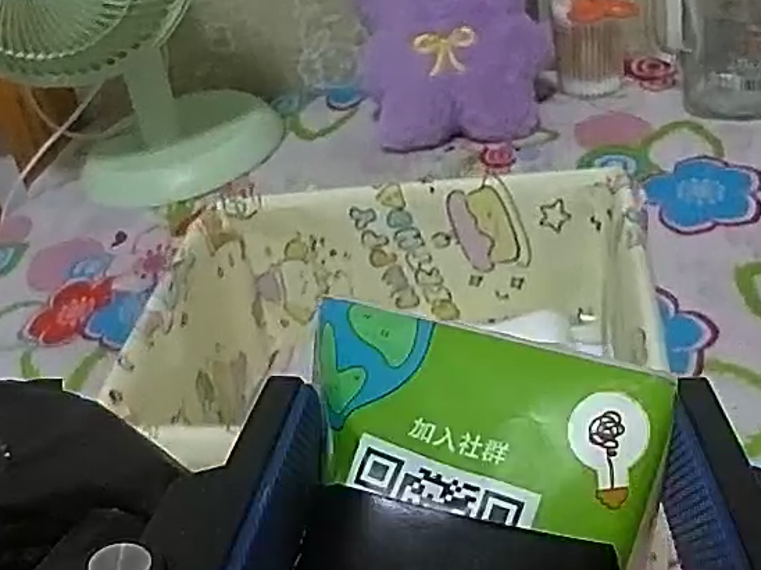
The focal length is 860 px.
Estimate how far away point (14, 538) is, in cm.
10.7
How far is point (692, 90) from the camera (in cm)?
61.2
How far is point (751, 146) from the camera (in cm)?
57.2
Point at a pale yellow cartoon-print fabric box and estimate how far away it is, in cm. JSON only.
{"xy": [450, 250], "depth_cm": 38.7}
